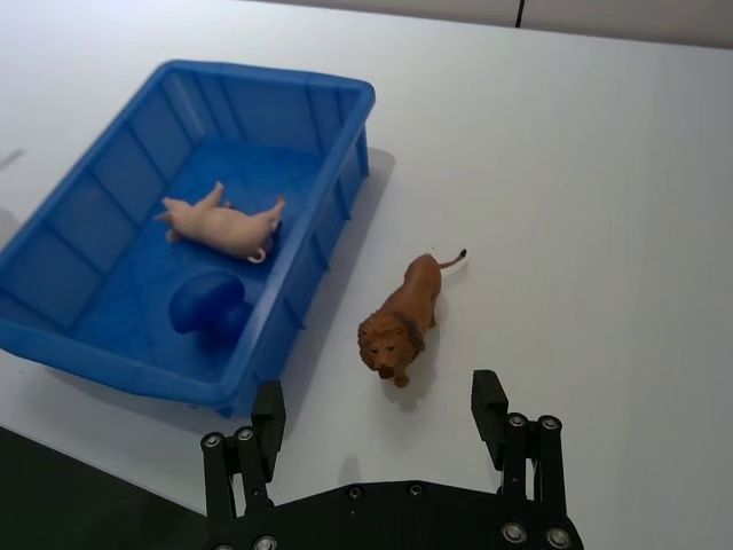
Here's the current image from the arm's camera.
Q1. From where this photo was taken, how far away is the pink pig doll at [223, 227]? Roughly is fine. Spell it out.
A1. Three hundred eight millimetres.

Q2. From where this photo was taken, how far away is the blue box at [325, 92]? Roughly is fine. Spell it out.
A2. Three hundred twenty-seven millimetres.

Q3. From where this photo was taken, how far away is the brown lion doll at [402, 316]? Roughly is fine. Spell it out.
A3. Two hundred thirty-two millimetres.

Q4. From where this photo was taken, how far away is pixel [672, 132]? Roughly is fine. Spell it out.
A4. Three hundred sixty-three millimetres.

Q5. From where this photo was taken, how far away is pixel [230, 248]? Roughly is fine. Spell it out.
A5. Three hundred eight millimetres.

